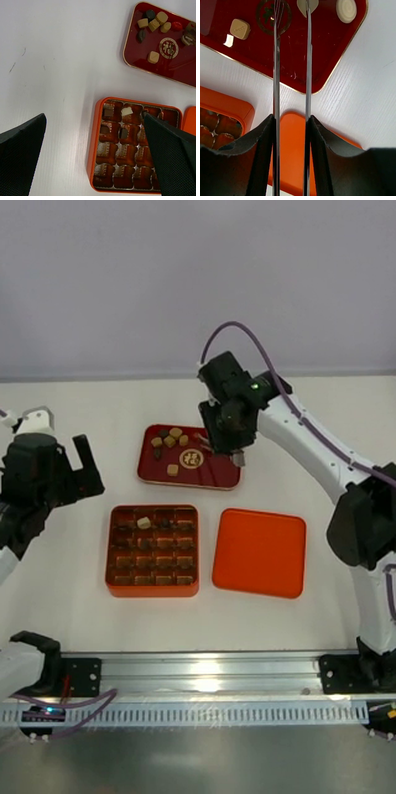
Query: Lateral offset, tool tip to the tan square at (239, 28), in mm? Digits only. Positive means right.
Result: -80
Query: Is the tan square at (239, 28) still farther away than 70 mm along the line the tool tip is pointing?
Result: yes
